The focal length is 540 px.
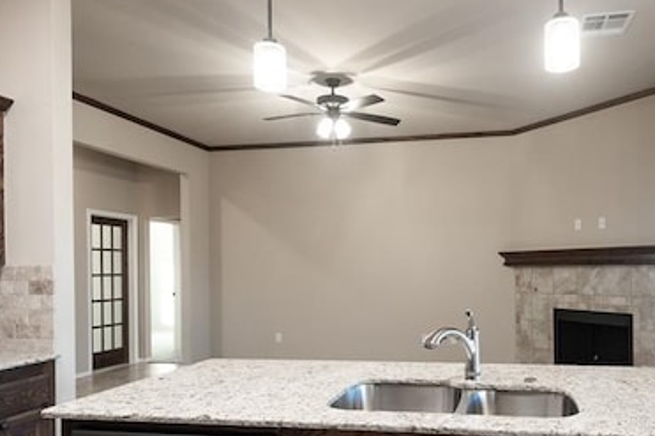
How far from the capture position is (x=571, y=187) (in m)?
5.45

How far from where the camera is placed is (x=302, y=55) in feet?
14.7

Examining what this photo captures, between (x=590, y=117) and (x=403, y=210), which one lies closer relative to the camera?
(x=590, y=117)

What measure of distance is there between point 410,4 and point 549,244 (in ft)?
10.5

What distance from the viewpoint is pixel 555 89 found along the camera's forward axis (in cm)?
487

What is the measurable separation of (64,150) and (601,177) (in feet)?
14.9

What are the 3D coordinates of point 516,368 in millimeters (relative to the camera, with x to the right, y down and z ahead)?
(767, 608, 2062)

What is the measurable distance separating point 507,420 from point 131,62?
4.29 metres

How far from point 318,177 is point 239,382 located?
204 inches

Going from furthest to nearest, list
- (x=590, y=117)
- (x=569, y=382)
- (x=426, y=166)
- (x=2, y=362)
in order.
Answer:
1. (x=426, y=166)
2. (x=590, y=117)
3. (x=2, y=362)
4. (x=569, y=382)

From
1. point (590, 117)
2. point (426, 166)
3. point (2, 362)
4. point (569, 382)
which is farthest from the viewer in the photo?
point (426, 166)

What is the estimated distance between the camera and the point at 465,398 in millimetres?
1840

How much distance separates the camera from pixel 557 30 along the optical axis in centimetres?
185

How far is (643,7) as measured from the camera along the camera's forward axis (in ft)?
11.2

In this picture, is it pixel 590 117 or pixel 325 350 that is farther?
pixel 325 350

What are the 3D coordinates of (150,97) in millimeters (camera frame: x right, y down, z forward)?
(-1623, -1108, 5618)

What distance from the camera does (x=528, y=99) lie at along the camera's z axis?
5198 millimetres

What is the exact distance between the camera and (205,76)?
5.00 metres

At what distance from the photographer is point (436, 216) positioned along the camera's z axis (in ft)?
21.3

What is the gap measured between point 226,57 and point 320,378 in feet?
10.5

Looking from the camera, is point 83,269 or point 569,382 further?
point 83,269

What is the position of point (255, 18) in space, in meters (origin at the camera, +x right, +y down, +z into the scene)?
(-0.45, -1.32, 3.92)

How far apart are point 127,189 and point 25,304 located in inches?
190
